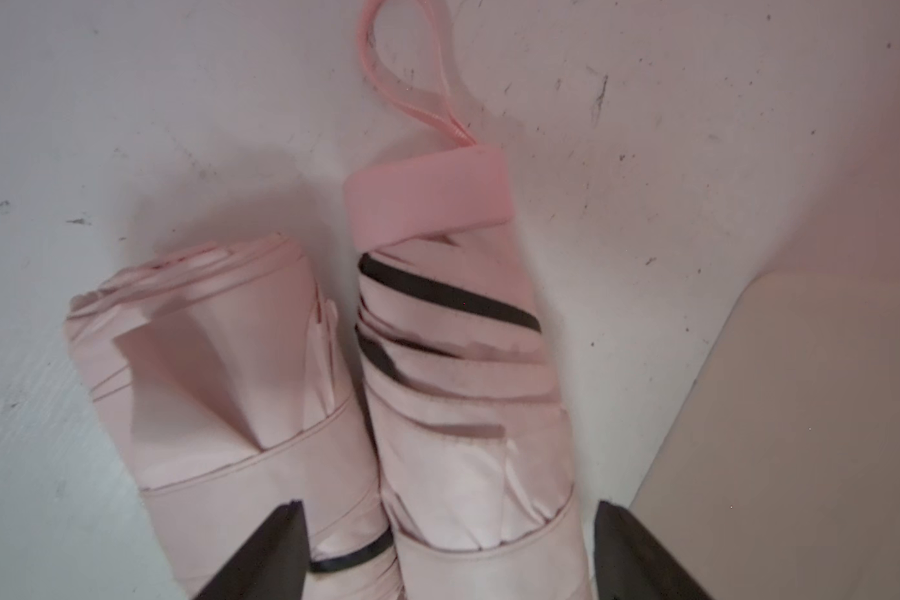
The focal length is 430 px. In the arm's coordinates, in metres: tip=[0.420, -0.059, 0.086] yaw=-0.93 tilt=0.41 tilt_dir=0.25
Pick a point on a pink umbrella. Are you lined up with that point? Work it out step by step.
Pink umbrella: pixel (459, 374)
Where the gripper would land: (429, 459)
Offset right in the image ≈ 0.010 m
Offset up in the image ≈ 0.023 m
Image right, in the arm's axes = (cos(yaw), sin(yaw)) = (cos(-0.93), sin(-0.93)) = (0.598, -0.802)
Image up, in the arm's axes = (-sin(yaw), cos(yaw)) = (0.802, 0.598)
Move = offset right · image right + offset up · image up = 0.010 · (0.598, -0.802) + 0.023 · (0.802, 0.598) = (0.024, 0.006) m
Goal = tip + move = (0.420, -0.059) + (0.024, 0.006) = (0.444, -0.053) m
Length of the move = √(0.024² + 0.006²) = 0.025 m
Lined up (within 0.02 m)? 0.025 ≥ 0.02, so no
